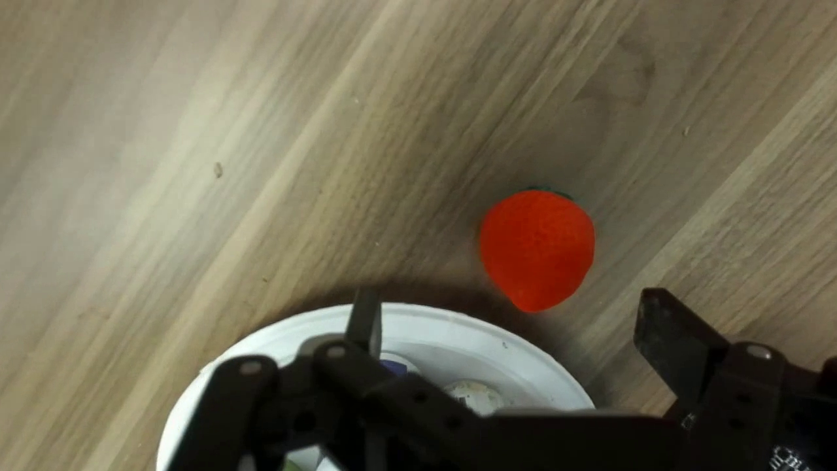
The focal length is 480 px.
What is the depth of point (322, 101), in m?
0.187
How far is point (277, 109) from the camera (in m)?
0.188
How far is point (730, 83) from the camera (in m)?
0.192
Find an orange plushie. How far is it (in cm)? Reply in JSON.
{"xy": [538, 250], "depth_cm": 17.2}
